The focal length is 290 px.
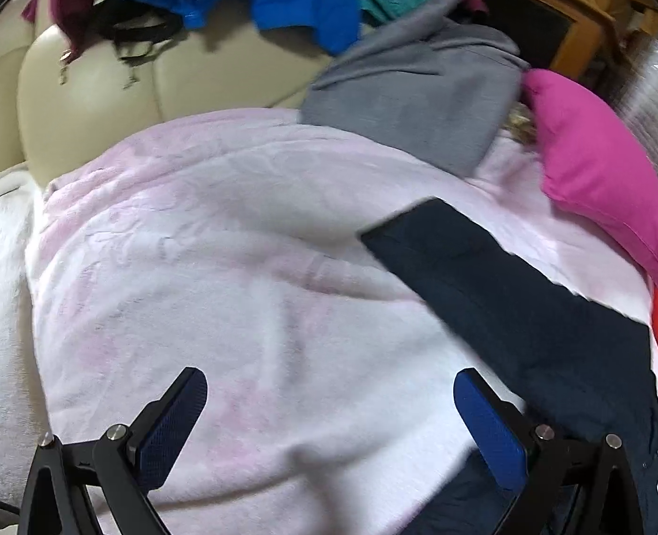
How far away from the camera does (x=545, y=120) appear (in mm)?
267

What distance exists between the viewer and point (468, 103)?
1.077 ft

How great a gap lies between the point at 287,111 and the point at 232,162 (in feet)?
0.42

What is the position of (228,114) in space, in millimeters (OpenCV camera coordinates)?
(-121, -187, 302)

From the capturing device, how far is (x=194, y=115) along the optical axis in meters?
0.29

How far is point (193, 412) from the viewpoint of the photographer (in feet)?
0.29

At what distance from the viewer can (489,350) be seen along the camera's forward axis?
16.1cm

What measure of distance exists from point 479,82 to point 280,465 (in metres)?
0.50

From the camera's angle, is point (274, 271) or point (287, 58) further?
point (287, 58)

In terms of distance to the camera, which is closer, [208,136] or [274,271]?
[274,271]

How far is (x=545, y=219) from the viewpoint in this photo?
328mm

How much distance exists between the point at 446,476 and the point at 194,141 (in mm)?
376

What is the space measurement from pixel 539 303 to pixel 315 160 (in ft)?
0.82

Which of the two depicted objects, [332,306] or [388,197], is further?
[388,197]

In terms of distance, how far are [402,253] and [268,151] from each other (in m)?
0.18

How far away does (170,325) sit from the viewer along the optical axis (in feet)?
0.56

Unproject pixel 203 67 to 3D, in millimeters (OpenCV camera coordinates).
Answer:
(-144, -236, 256)

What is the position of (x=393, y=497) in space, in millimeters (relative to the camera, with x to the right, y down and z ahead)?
(38, 134, 129)

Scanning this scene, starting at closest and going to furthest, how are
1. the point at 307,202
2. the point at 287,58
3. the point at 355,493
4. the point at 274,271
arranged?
the point at 355,493 → the point at 274,271 → the point at 307,202 → the point at 287,58

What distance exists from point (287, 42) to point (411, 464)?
1.454 feet

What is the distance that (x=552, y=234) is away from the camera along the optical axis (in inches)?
12.92

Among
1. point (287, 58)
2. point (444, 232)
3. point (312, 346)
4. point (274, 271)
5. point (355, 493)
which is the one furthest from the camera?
point (287, 58)

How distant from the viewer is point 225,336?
0.17 m
